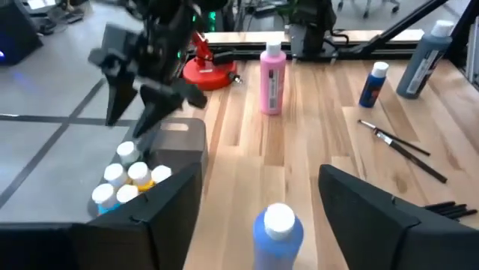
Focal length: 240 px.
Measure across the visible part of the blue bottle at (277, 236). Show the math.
Actual size ≈ 4.8 cm
Edges: (253, 236), (302, 236)
Size in the image = 302 − 253 = 49 px
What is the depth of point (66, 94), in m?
2.191
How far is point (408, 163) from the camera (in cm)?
44.1
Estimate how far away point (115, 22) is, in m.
3.301
